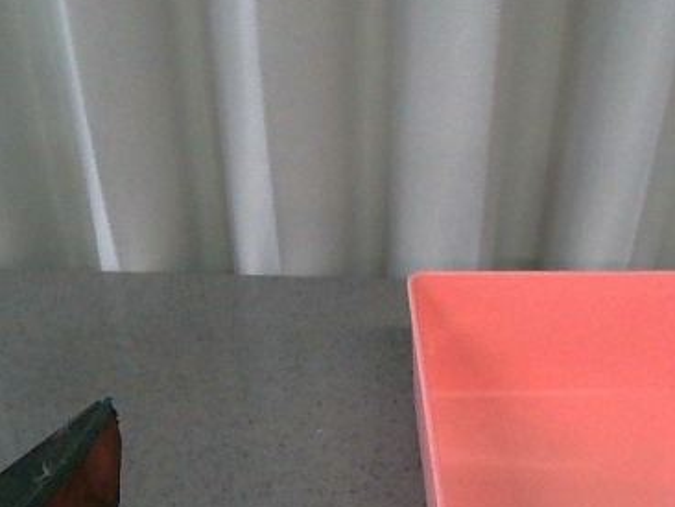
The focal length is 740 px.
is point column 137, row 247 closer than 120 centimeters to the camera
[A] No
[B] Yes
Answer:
B
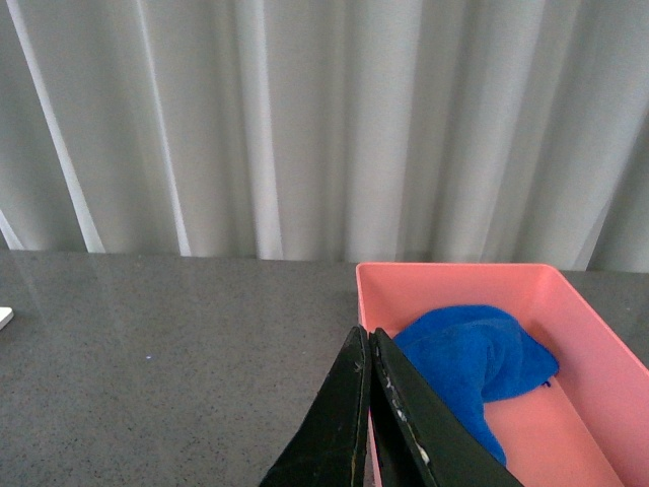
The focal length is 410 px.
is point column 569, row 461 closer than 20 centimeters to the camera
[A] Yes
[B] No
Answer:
B
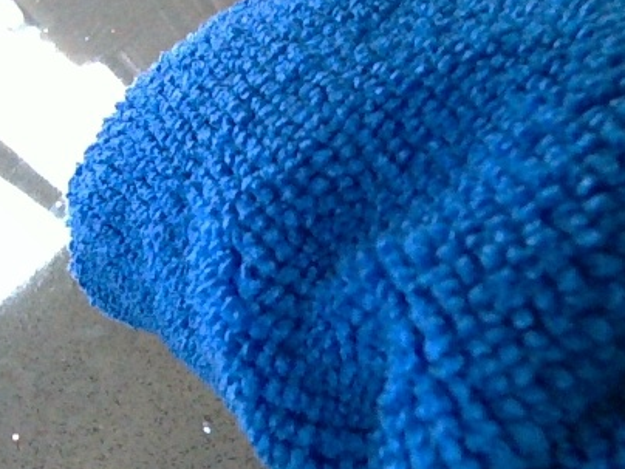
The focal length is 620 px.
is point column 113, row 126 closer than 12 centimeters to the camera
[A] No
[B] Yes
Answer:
B
